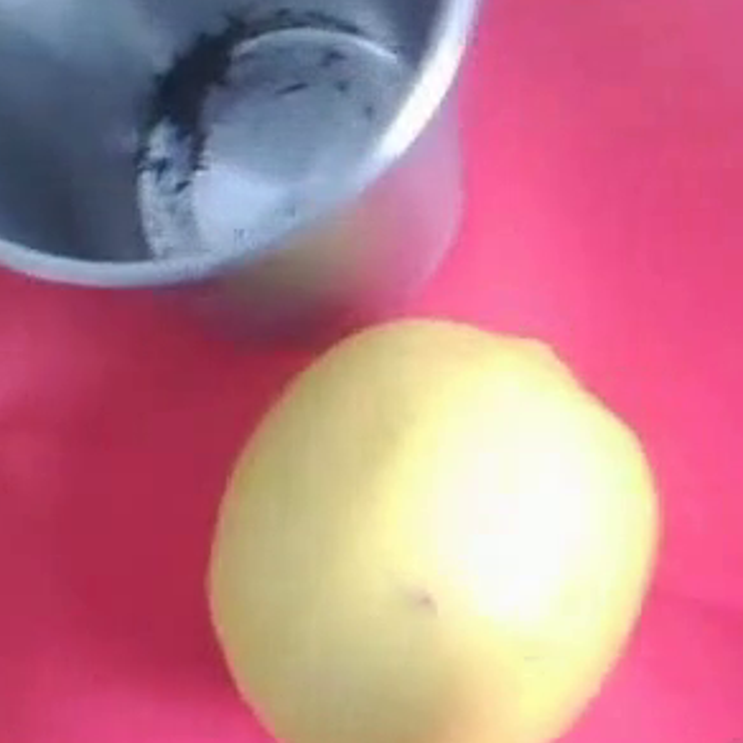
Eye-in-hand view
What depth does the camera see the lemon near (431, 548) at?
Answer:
14.7 cm.
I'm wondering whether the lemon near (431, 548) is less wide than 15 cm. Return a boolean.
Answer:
True
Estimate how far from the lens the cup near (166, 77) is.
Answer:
21.7 cm.
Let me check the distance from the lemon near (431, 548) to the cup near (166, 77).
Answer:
11.1 cm.
